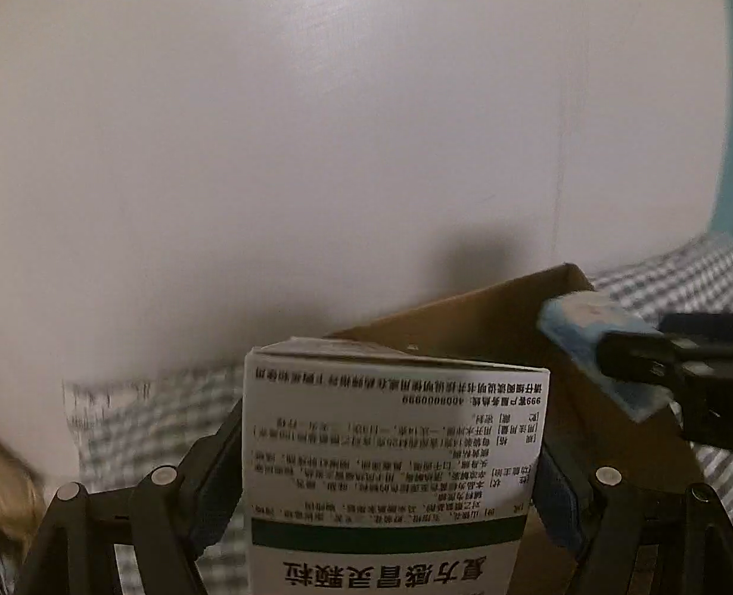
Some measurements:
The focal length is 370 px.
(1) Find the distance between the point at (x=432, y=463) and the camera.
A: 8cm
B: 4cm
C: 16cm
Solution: A
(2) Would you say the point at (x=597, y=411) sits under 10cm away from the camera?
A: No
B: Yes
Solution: A
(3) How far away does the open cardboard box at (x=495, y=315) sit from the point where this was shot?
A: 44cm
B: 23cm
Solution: B
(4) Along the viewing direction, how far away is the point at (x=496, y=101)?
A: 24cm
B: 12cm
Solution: A
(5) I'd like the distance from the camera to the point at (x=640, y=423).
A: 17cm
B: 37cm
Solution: A
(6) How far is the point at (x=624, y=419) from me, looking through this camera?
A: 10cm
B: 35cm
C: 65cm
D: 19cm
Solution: D
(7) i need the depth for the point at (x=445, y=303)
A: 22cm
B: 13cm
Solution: A
